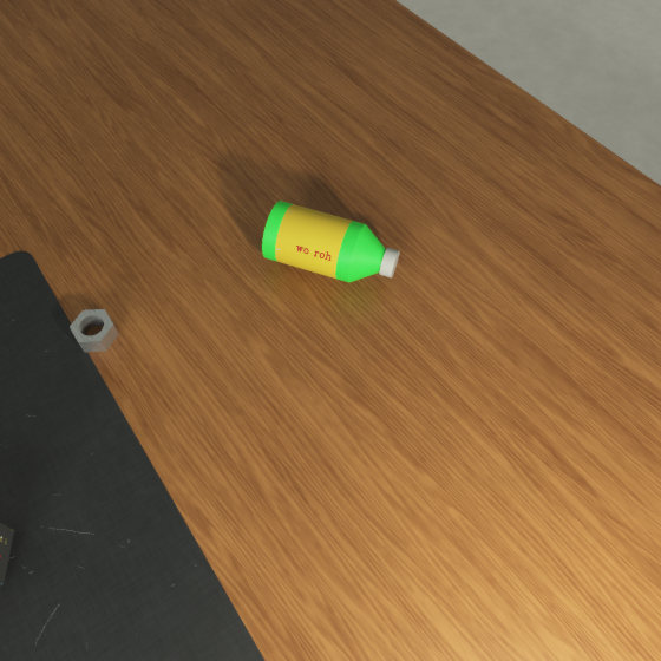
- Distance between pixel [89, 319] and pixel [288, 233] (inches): 8.8
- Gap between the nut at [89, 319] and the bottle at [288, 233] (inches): 6.7
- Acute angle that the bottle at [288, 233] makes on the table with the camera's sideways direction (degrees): 19
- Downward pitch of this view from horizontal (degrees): 59
